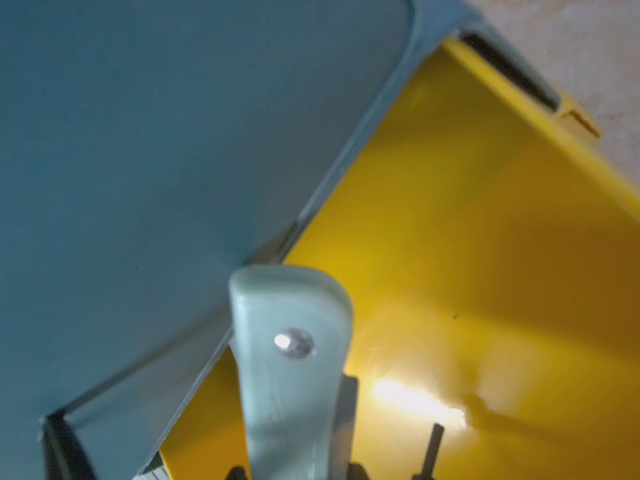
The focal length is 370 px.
which of pixel (333, 478) and pixel (228, 91) does the camera see from farther away
Use a full sentence. Answer: Comparing pixel (228, 91) and pixel (333, 478), the more distant object is pixel (333, 478).
How far is pixel (630, 157) from me, looking through this camera? Use a full sentence. Answer: Relative to the camera, pixel (630, 157) sits at a depth of 158 mm.
How far is pixel (257, 250) from me, looking through this camera? Use a full sentence. Answer: Measured from the camera, pixel (257, 250) is 73 mm away.
